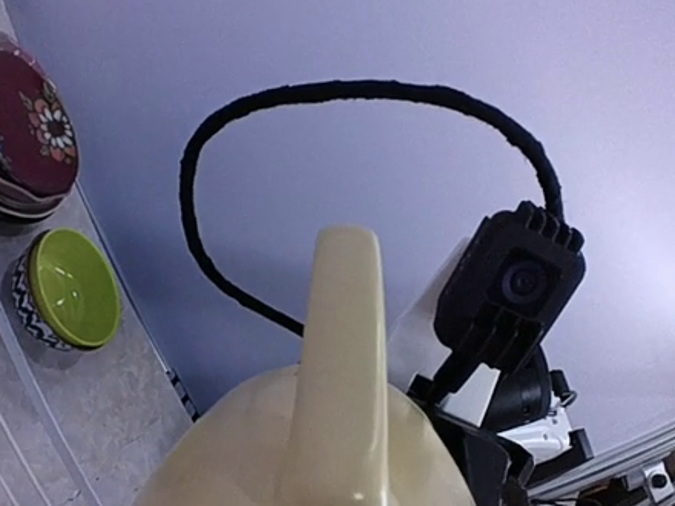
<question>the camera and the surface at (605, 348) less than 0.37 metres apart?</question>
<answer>No.</answer>
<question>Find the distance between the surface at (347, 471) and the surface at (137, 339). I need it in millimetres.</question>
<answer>604 millimetres.</answer>
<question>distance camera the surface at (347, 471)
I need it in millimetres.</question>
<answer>68 millimetres.</answer>
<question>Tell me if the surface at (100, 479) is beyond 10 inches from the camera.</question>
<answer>Yes.</answer>
